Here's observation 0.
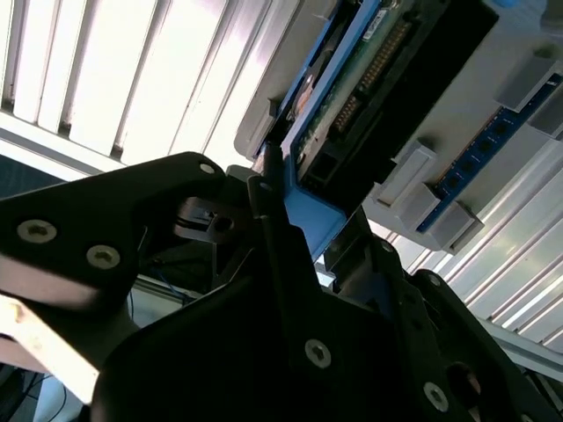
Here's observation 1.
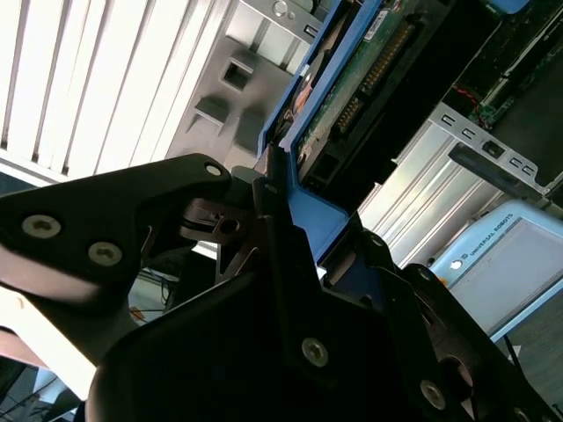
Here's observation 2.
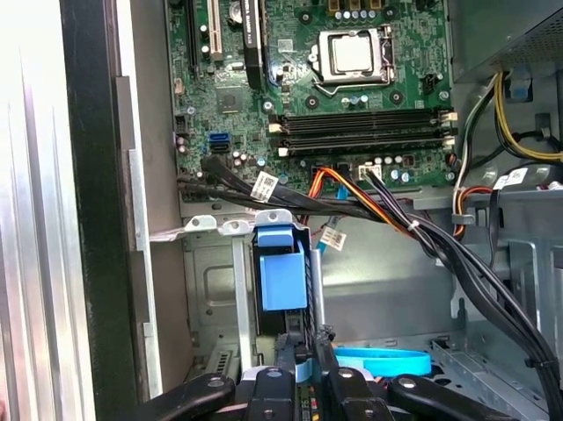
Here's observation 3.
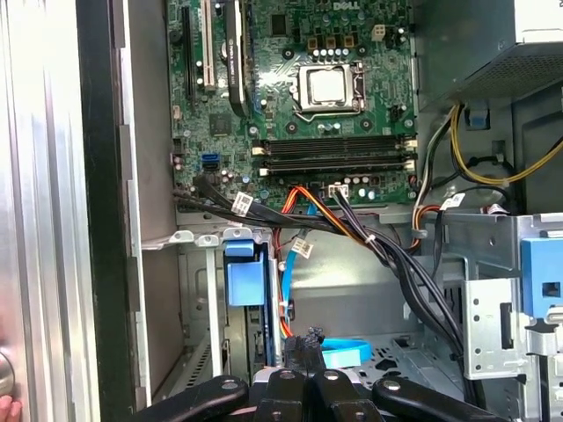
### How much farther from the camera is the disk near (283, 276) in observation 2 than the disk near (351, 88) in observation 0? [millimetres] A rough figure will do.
61 mm

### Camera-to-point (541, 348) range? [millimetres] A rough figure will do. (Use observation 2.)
198 mm

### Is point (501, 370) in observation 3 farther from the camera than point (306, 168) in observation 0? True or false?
True

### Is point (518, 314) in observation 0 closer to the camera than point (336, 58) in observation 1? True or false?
False

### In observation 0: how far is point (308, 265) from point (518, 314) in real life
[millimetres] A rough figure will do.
381 mm

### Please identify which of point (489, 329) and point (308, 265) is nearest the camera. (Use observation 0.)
Point (308, 265)

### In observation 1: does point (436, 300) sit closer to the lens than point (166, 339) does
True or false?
False

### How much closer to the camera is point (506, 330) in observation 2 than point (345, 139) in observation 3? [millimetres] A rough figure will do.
143 mm

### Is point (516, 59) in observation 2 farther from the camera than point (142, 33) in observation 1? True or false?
False

